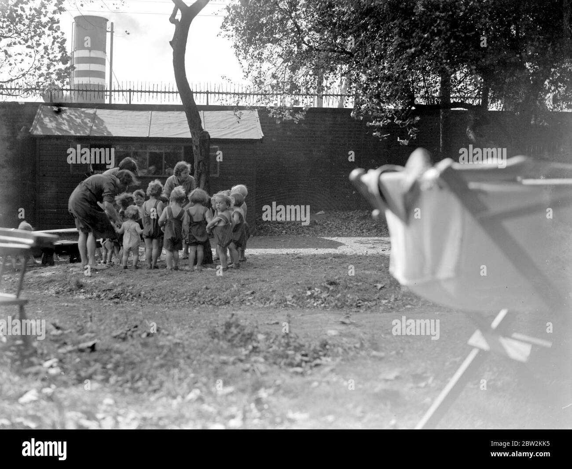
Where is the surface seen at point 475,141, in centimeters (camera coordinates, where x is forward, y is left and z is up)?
(2072, -622, 304)

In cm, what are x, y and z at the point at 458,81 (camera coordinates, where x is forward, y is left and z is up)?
(1773, -484, 429)

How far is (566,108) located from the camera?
16938 millimetres

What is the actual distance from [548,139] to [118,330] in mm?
16329

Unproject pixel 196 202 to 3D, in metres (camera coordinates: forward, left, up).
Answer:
(10.46, 1.48, 0.53)

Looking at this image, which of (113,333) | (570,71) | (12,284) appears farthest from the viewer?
(570,71)

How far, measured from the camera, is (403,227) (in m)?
2.72

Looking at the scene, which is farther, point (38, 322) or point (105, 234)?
point (105, 234)

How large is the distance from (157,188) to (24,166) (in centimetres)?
1249

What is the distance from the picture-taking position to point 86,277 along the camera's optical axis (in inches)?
382

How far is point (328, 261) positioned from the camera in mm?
11445

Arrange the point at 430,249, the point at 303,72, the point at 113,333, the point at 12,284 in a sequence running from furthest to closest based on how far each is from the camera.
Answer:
1. the point at 303,72
2. the point at 12,284
3. the point at 113,333
4. the point at 430,249

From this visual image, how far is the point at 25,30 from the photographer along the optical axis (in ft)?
45.8

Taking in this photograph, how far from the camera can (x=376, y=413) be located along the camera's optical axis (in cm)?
365

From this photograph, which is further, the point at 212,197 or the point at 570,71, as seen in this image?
the point at 570,71

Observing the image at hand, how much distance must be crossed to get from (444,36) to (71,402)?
14.3m

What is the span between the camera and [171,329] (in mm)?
5762

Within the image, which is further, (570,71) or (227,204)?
(570,71)

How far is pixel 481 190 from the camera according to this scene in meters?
2.62

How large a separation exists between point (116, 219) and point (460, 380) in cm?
819

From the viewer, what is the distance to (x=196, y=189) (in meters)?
10.6

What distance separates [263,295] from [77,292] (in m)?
2.65

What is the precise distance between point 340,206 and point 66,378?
62.2 ft
